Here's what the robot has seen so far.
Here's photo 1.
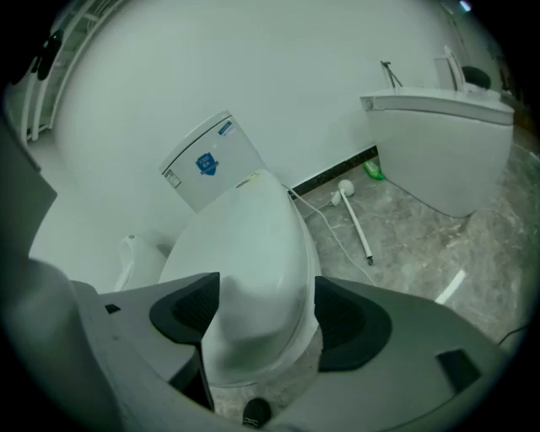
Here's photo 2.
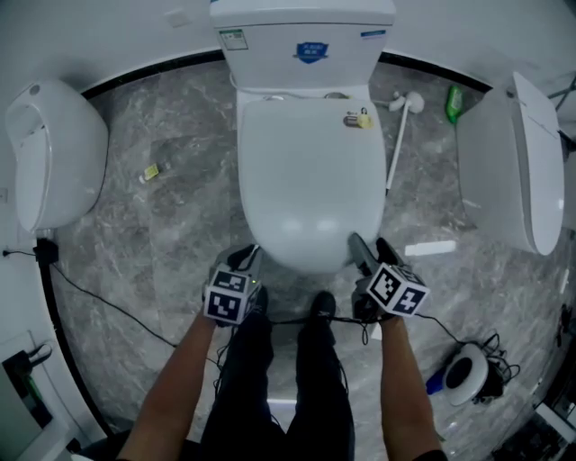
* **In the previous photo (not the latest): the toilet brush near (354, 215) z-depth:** 55cm
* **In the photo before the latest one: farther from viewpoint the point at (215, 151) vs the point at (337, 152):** the point at (337, 152)
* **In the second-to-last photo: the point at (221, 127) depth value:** 35cm
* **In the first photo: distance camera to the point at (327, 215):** 69cm
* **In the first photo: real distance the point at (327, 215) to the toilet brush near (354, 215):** 16cm
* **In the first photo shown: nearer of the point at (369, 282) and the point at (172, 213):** the point at (369, 282)
